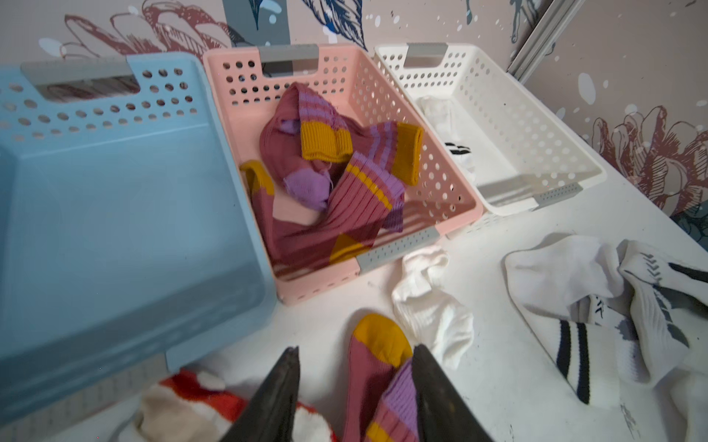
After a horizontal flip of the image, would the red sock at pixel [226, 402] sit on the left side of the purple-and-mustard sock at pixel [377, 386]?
no
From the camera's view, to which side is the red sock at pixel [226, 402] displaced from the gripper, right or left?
left
